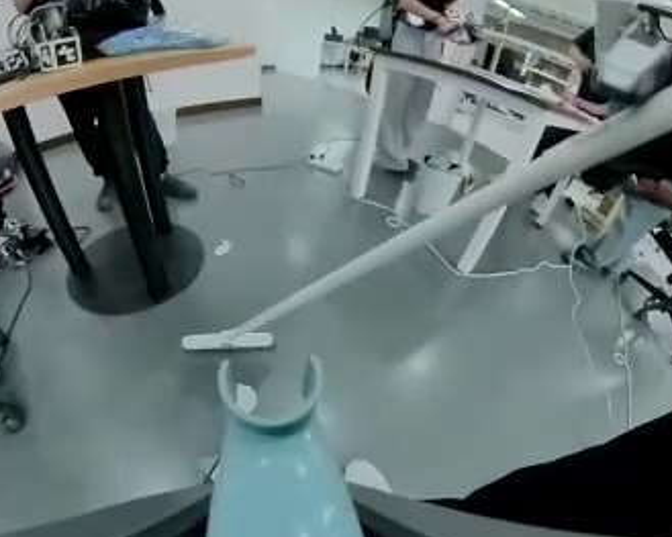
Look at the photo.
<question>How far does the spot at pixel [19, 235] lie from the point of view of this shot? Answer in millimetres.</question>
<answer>approx. 1025 mm</answer>
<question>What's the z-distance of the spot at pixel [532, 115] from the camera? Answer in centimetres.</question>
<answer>approx. 102.4 cm</answer>
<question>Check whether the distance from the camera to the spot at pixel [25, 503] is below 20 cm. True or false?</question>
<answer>false</answer>
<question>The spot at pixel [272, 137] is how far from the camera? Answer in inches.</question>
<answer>approx. 99.2 in</answer>
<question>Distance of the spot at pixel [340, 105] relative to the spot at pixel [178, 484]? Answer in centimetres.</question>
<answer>approx. 424.1 cm</answer>
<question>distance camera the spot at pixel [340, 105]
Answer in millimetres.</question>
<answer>approx. 3878 mm</answer>
